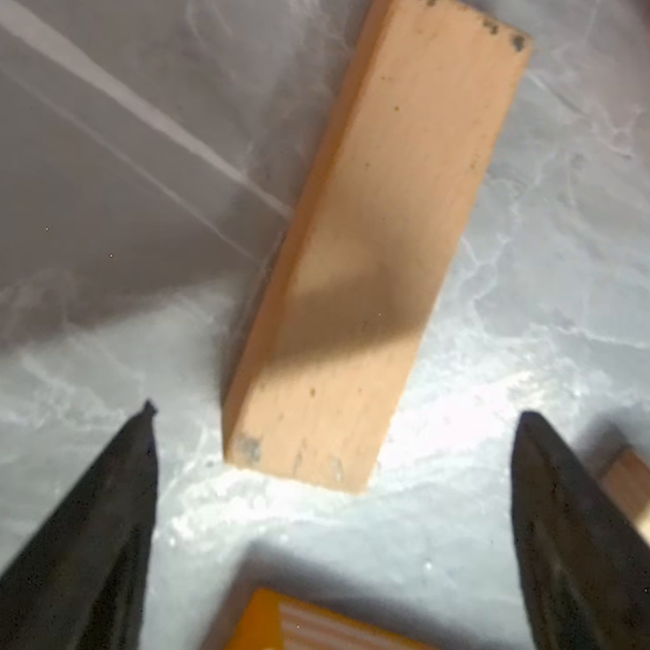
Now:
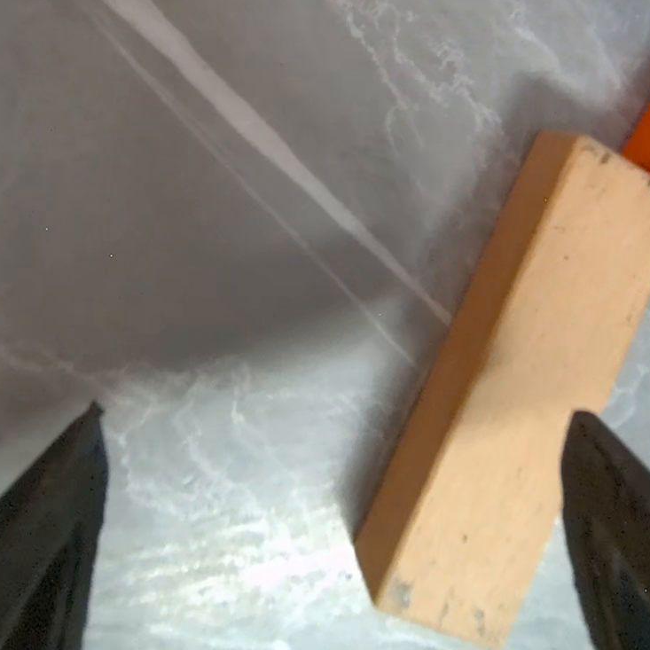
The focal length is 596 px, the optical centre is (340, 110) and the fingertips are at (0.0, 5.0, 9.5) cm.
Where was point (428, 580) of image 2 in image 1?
[278, 433]
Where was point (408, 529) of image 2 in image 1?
[252, 388]
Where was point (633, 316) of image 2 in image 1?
[478, 164]
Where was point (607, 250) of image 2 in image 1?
[442, 97]
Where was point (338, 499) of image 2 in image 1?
[190, 392]
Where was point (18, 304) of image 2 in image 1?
out of view
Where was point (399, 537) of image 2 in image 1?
[244, 396]
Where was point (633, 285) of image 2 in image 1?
[475, 131]
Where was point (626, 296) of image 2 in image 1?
[468, 143]
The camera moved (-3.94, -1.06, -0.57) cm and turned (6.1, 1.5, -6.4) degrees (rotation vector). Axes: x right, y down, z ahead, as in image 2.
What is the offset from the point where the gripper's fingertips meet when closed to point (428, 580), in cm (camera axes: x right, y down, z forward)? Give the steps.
Same point in image 1: (278, 433)
Lens distortion: small
Without the rotation = (278, 433) rotated by (-6.1, -1.5, 6.4) degrees = (216, 511)
Disparity in x = 216 − 428 = -212 px
Pixels from centre = 216 − 340 = -124 px
Depth = (focal length × move right − pixels from centre × move ahead) / disparity = (596 × (-3.94) − (-124) × (-0.57)) / (-212) = (-2348.24 − 70.68) / (-212) = -2418.92 / (-212) = 11.4 cm
Right of the camera ≈ 1.7 cm
Down from the camera ≈ 8.4 cm
From the fingertips = (right, down, depth) − fingertips = (1.7, 8.4, 11.4) − (0.0, 5.0, 9.5) = (1.7, 3.4, 1.9) cm
If I closed now, would that point be between the fingertips? no
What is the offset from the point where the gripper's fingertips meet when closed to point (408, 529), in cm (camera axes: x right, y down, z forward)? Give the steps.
Same point in image 1: (252, 388)
Lens distortion: small
Without the rotation = (252, 388) rotated by (-6.1, -1.5, 6.4) degrees = (194, 458)
Disparity in x = 194 − 408 = -214 px
Pixels from centre = 194 − 340 = -146 px
Depth = (focal length × move right − pixels from centre × move ahead) / disparity = (596 × (-3.94) − (-146) × (-0.57)) / (-214) = (-2348.24 − 83.22) / (-214) = -2431.46 / (-214) = 11.4 cm
Right of the camera ≈ 1.3 cm
Down from the camera ≈ 7.5 cm
From the fingertips = (right, down, depth) − fingertips = (1.3, 7.5, 11.4) − (0.0, 5.0, 9.5) = (1.3, 2.5, 1.9) cm
If I closed now, would that point be between the fingertips? no
